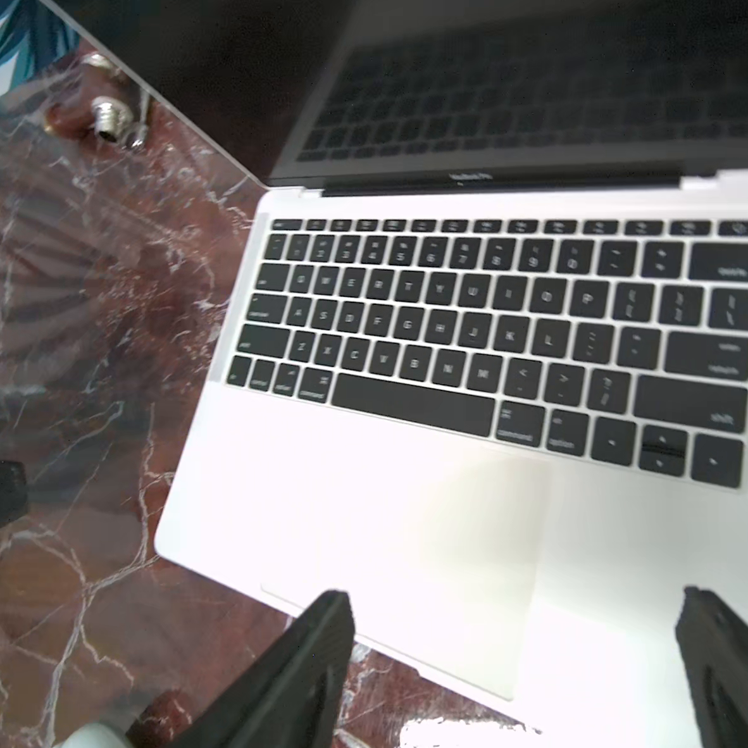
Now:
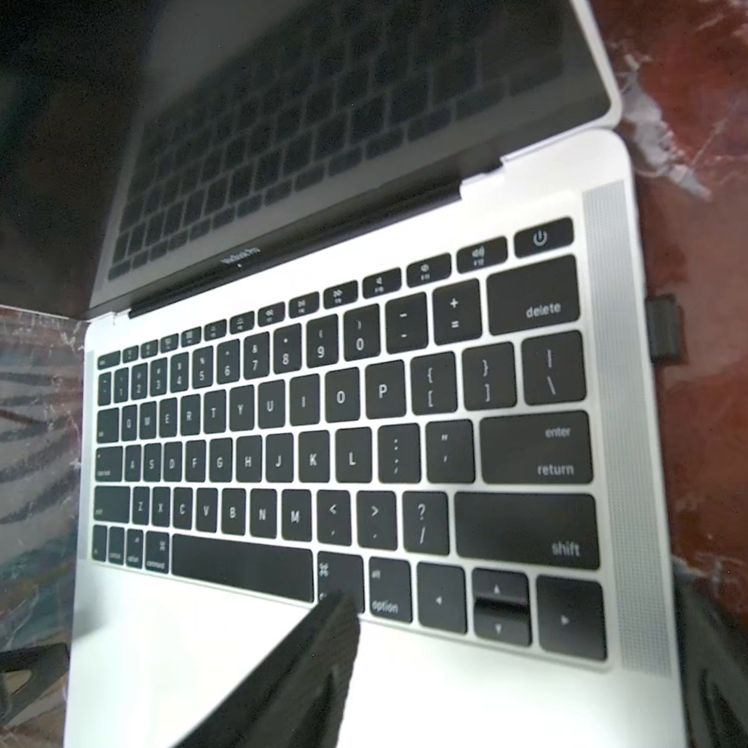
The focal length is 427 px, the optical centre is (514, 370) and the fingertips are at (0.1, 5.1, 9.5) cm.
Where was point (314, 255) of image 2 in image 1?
[537, 194]
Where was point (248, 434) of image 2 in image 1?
[444, 309]
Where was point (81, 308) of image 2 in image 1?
[259, 176]
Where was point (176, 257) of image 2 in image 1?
[386, 162]
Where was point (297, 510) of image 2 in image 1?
[485, 369]
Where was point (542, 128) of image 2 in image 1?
out of view
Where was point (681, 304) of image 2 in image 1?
out of view
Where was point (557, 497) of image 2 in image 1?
[720, 387]
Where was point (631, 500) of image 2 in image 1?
out of view
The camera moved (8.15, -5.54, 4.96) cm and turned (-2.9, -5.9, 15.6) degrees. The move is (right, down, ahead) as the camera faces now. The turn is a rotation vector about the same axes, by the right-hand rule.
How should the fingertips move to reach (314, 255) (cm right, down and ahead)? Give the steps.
Same point in image 1: (537, 194)
Lens distortion: small
With the camera's turn undone = (537, 194) rotated by (2.9, 5.9, -15.6) degrees = (529, 162)
Disparity in x = 529 - 314 = 215 px
Pixels from centre = 529 - 514 = 15 px
Depth = (focal length * move right - pixels from centre * move ahead) / disparity = (427 * 8.15 - 15 * 4.96) / 215 = (3480.05 - 74.4) / 215 = 3405.65 / 215 = 15.8 cm
Right of the camera: about -7.5 cm
Down from the camera: about -4.0 cm
Offset = (right, down, depth) - fingertips = (-7.5, -4.0, 15.8) - (0.1, 5.1, 9.5) = (-7.6, -9.1, 6.3) cm
Between the fingers? no
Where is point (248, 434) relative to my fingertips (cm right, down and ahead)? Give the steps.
Same point in image 1: (444, 309)
Lens distortion: small
With the camera's turn undone = (444, 309) rotated by (2.9, 5.9, -15.6) degrees = (471, 303)
Disparity in x = 471 - 248 = 223 px
Pixels from centre = 471 - 514 = -43 px
Depth = (focal length * move right - pixels from centre * move ahead) / disparity = (427 * 8.15 - (-43) * 4.96) / 223 = (3480.05 - (-213.28)) / 223 = 3693.33 / 223 = 16.6 cm
Right of the camera: about -10.4 cm
Down from the camera: about 2.3 cm
Offset = (right, down, depth) - fingertips = (-10.4, 2.3, 16.6) - (0.1, 5.1, 9.5) = (-10.5, -2.8, 7.1) cm
Between the fingers? no
